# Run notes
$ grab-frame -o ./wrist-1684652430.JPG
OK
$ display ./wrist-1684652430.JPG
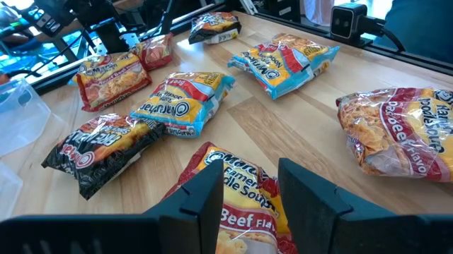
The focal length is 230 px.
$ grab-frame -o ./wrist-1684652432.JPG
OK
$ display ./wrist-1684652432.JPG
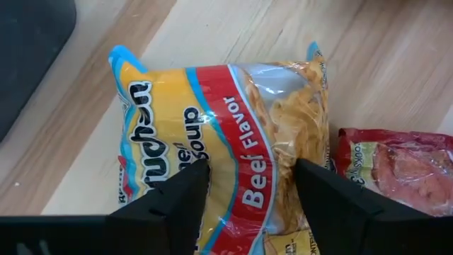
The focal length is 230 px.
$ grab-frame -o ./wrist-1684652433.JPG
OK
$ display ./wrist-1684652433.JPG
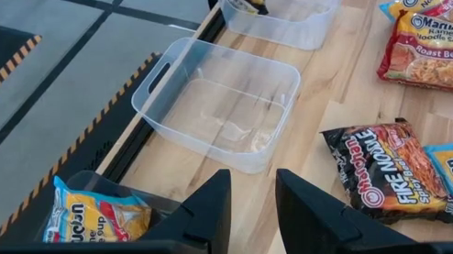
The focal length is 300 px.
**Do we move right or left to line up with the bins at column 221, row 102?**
Left.

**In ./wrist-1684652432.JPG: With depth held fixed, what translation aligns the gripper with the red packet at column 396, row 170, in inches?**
2.9 inches to the right, 0.1 inches down.

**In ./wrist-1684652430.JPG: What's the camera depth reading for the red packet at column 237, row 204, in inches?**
Around 7.1 inches.

